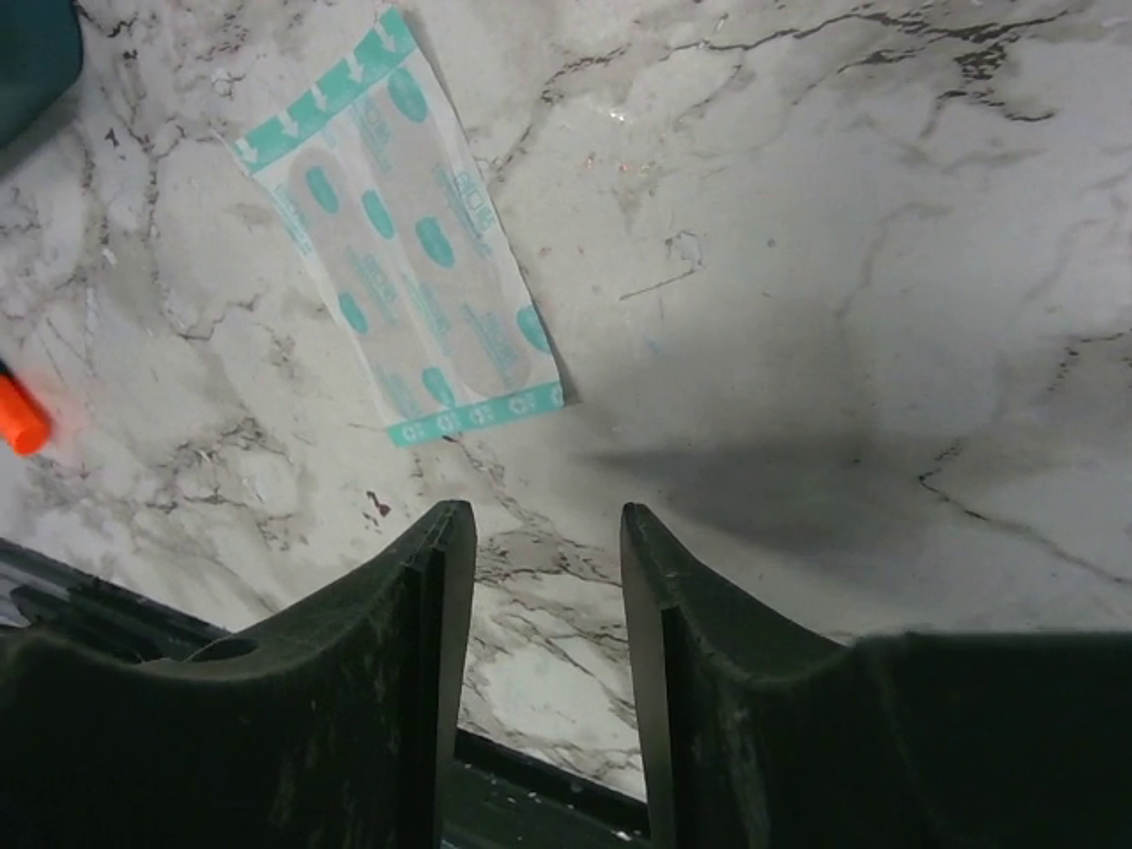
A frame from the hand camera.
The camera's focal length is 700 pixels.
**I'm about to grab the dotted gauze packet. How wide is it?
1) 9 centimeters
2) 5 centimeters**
1) 9 centimeters

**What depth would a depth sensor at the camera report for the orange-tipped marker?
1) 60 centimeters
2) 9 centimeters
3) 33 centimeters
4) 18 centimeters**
3) 33 centimeters

